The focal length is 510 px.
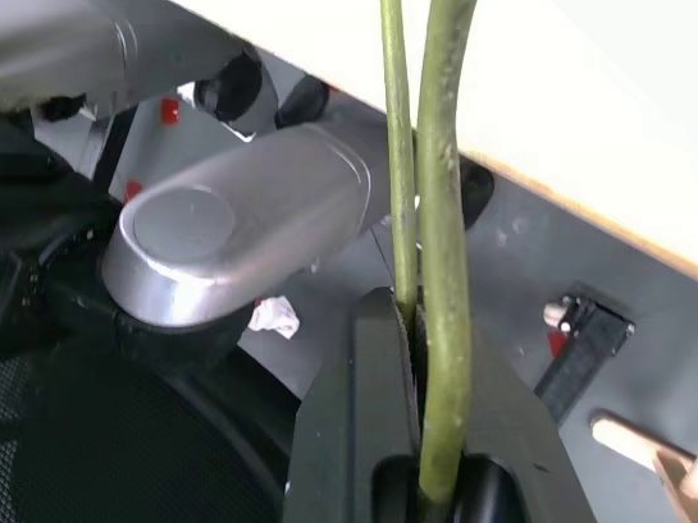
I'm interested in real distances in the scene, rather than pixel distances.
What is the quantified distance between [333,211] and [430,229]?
26.5 centimetres

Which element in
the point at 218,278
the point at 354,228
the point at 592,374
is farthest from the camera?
the point at 592,374

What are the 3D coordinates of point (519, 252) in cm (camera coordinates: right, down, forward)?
(28.3, -1.5, 83.9)

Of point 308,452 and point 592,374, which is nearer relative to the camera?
point 308,452

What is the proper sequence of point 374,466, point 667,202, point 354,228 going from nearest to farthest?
point 374,466
point 667,202
point 354,228

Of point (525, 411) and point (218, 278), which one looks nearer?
point (525, 411)

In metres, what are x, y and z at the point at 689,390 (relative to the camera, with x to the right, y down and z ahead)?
(0.539, 0.205, 0.794)

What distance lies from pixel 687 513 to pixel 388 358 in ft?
2.783

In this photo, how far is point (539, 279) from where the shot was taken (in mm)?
839

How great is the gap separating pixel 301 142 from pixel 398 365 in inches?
11.26

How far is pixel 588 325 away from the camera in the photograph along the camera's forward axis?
0.782 meters

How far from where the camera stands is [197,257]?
0.257 m

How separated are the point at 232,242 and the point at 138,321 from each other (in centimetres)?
6.3

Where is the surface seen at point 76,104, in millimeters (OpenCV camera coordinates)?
(-202, -117, 369)

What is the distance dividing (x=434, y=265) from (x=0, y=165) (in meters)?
0.278

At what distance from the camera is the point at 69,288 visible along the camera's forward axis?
267 millimetres

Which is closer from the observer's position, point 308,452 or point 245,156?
point 308,452

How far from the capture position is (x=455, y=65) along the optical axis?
59 mm

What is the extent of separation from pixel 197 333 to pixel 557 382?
0.707 metres

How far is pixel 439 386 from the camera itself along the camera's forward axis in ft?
0.202

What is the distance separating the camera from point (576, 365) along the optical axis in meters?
0.804

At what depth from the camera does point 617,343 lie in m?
0.773

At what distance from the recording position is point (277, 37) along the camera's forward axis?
5.40 inches
